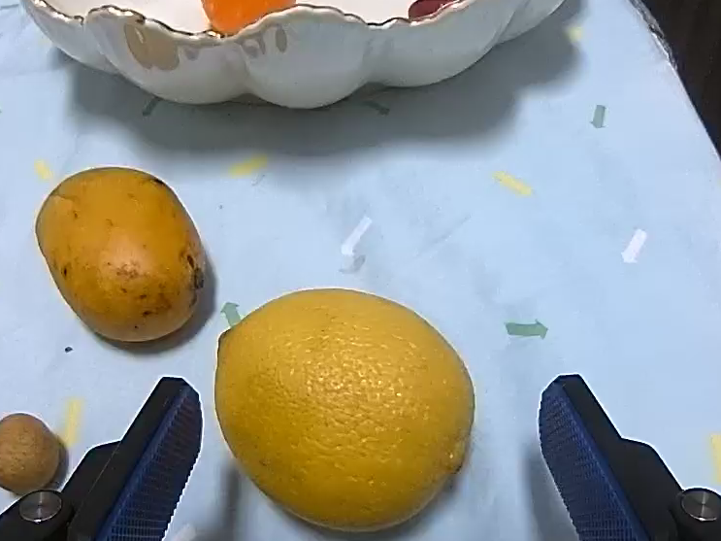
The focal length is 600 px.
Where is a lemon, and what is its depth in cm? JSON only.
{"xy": [341, 400], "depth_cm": 11.3}
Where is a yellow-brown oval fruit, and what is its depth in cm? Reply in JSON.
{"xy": [119, 243], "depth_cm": 16.0}
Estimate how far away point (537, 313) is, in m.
0.177
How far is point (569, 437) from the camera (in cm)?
10.0
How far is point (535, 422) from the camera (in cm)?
15.4
